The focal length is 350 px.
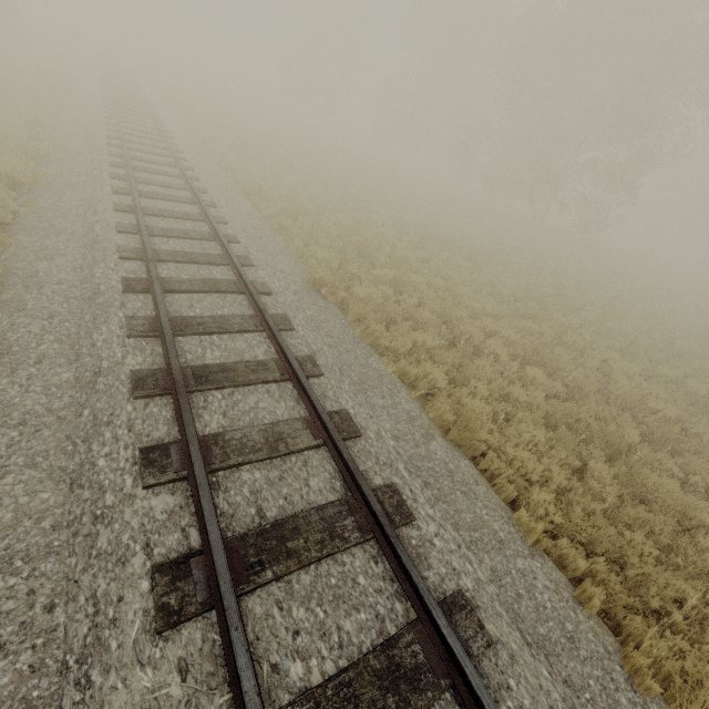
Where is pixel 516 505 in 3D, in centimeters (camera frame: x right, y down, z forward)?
(244, 227, 533)

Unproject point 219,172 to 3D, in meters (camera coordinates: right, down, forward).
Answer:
(-5.13, -6.94, 13.51)

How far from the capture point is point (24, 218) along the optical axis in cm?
712

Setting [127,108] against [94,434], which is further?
[127,108]

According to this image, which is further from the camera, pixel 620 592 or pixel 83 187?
pixel 83 187

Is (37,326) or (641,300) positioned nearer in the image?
(37,326)

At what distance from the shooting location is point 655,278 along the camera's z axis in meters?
23.5

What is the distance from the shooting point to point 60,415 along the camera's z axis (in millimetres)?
3871

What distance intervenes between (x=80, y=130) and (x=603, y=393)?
1922cm

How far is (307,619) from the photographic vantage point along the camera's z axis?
2.90 m

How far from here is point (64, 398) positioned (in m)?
4.06

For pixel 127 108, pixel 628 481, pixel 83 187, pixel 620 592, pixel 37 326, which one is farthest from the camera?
pixel 127 108

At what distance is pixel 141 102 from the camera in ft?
67.8

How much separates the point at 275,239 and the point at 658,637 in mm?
10493

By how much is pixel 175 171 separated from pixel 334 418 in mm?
11501

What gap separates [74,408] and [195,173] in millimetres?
11089

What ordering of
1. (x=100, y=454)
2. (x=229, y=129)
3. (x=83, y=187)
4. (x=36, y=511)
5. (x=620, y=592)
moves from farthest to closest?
1. (x=229, y=129)
2. (x=83, y=187)
3. (x=620, y=592)
4. (x=100, y=454)
5. (x=36, y=511)

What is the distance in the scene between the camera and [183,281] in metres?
6.38

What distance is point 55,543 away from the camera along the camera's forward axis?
2955 mm

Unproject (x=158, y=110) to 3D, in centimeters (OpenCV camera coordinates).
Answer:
(-1142, -1427, 2070)

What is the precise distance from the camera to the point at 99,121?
14.4m
